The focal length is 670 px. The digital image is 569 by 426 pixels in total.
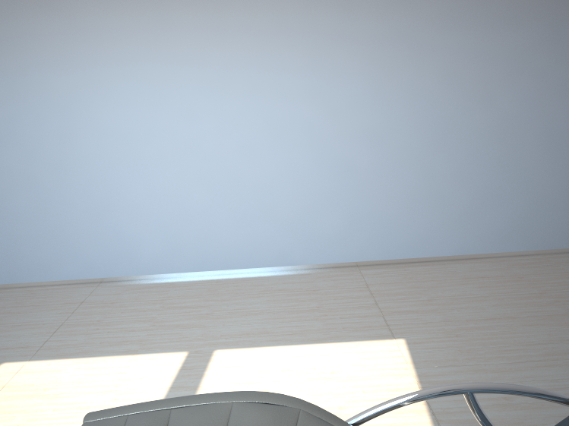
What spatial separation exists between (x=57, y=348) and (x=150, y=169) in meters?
2.03

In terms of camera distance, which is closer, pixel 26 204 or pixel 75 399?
pixel 75 399

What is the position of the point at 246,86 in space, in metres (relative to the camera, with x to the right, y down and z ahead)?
(-0.34, -1.13, 5.97)

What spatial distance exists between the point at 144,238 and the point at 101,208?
48 centimetres

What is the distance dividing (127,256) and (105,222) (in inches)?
14.6

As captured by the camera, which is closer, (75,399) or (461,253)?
(75,399)

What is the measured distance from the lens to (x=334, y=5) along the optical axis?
586 cm

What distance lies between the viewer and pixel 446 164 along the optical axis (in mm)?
6119

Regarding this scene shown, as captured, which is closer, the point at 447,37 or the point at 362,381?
the point at 362,381

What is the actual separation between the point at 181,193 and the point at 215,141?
0.56 m

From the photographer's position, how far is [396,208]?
20.3 feet

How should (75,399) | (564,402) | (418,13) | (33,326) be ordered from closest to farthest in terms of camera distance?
1. (564,402)
2. (75,399)
3. (33,326)
4. (418,13)

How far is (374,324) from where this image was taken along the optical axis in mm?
4676

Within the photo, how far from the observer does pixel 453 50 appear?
595 centimetres

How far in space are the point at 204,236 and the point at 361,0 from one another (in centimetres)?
254

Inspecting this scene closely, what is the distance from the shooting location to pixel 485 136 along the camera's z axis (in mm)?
6083

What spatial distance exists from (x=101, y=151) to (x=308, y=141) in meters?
1.88

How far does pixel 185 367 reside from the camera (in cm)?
412

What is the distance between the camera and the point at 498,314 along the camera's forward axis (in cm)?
473

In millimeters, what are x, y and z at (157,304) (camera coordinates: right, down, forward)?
(-1028, 736, 5449)

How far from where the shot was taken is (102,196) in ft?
20.0

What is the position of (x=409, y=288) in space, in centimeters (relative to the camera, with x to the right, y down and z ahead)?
(100, 60, 545)

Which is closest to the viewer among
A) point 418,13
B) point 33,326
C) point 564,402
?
point 564,402
